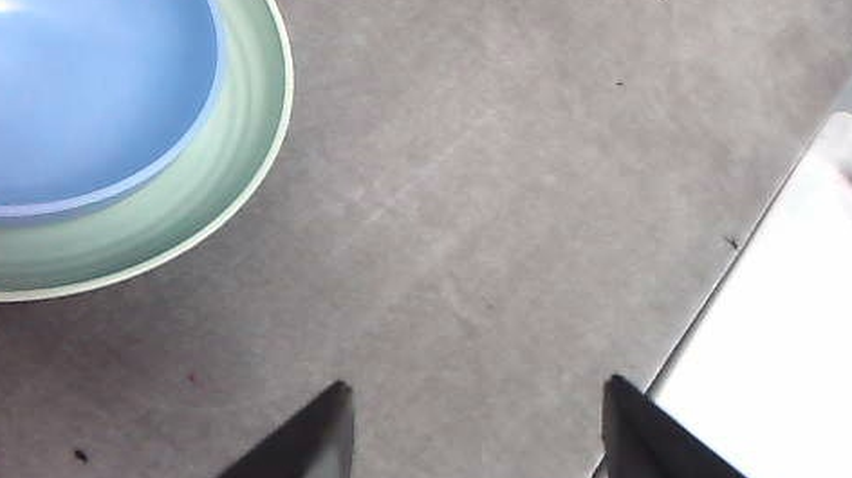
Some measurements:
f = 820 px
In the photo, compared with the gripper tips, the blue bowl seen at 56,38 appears higher.
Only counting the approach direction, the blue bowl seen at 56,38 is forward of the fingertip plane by 22cm.
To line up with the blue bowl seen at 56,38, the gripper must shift left.
